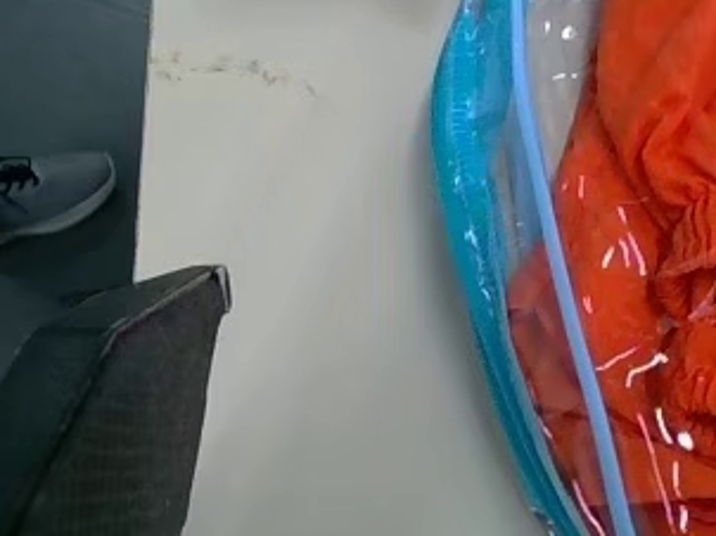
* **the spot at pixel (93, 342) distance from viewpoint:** 7.7 cm
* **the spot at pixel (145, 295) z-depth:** 9.0 cm
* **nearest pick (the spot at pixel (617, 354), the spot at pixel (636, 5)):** the spot at pixel (617, 354)
